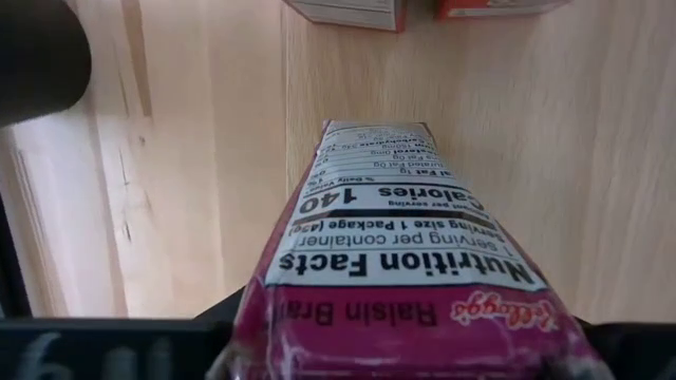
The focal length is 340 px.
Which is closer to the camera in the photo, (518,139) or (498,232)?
(498,232)

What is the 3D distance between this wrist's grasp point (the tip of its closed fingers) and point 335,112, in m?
0.078

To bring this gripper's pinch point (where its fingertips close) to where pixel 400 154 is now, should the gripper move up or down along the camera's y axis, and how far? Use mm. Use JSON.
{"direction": "up", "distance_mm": 31}

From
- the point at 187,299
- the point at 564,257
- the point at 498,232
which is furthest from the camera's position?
the point at 187,299

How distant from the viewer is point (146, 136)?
0.750 ft

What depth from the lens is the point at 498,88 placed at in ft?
0.476

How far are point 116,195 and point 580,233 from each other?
28.8 centimetres

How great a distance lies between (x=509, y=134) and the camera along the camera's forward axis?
14.9cm

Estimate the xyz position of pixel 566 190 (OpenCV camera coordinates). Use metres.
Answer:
(0.101, -0.001, 0.152)

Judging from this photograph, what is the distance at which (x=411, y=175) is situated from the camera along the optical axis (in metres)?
0.086

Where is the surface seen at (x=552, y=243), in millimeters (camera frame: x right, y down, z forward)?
(99, 23, 159)

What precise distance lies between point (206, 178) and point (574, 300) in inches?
8.77

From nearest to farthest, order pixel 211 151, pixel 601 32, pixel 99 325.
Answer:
pixel 99 325
pixel 601 32
pixel 211 151

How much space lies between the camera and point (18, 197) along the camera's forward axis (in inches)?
10.26

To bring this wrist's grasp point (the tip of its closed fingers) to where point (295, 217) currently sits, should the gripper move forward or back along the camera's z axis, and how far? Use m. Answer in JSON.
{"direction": "back", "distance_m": 0.038}

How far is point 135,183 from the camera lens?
241mm

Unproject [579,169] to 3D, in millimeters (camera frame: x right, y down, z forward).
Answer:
(105, -10, 148)

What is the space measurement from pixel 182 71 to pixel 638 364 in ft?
0.778

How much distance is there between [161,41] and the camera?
208 mm

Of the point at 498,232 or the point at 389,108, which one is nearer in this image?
the point at 498,232

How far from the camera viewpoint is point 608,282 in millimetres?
159

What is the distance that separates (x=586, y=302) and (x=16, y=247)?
0.399 metres

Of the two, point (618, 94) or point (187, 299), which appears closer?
point (618, 94)

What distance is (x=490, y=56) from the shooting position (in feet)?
0.467

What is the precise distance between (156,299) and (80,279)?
6.8 cm

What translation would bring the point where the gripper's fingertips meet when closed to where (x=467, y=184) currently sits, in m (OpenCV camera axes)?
(0.049, -0.023, 0.049)
